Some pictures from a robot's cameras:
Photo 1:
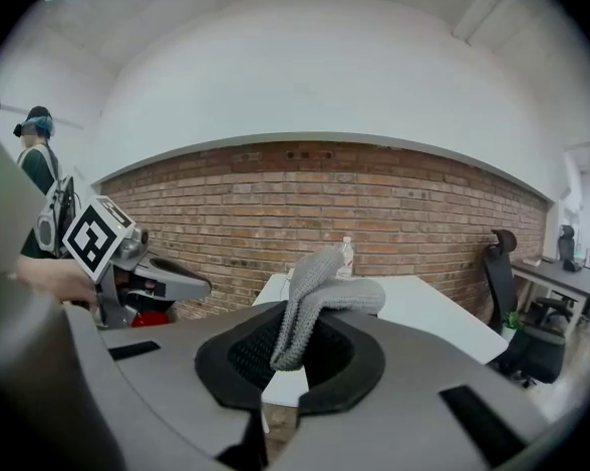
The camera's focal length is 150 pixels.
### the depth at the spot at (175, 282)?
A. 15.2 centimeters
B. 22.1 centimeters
A. 15.2 centimeters

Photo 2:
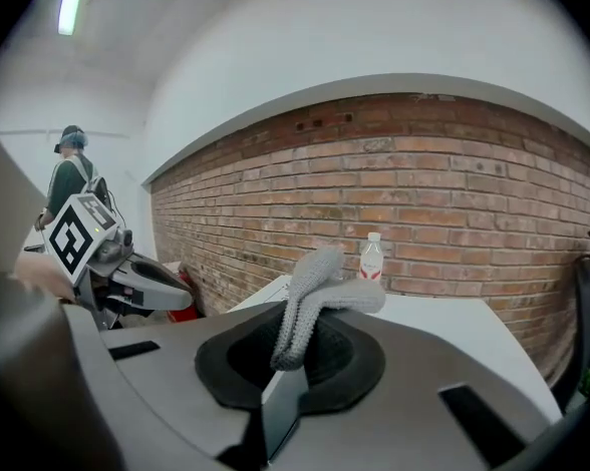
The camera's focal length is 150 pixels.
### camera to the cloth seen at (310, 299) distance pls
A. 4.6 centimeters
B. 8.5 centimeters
B. 8.5 centimeters

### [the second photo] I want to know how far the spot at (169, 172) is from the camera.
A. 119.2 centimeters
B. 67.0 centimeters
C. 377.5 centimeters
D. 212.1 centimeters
A. 119.2 centimeters

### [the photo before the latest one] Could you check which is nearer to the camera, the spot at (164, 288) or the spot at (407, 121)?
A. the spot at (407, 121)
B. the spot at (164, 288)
B. the spot at (164, 288)

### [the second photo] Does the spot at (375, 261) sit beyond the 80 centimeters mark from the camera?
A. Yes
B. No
B. No

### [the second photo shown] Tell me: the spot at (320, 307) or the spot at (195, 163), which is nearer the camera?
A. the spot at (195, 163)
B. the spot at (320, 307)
B. the spot at (320, 307)

